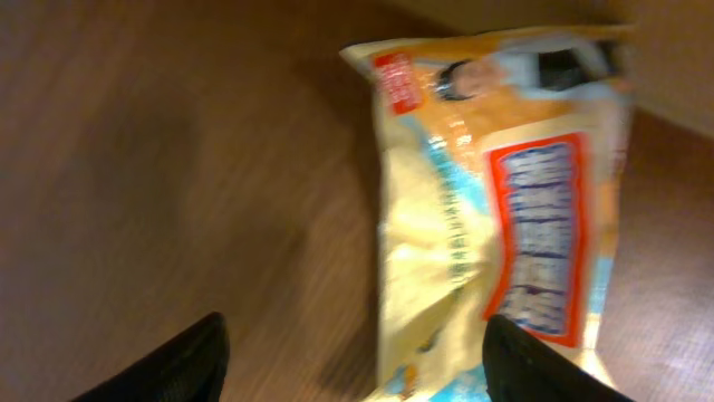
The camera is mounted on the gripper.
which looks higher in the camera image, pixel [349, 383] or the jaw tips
the jaw tips
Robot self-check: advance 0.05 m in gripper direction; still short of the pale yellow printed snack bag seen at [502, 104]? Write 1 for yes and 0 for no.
1
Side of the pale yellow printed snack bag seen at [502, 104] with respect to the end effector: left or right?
right
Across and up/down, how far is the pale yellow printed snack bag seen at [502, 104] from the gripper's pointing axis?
right 0.064 m; up 0.044 m
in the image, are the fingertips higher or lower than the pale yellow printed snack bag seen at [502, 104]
lower
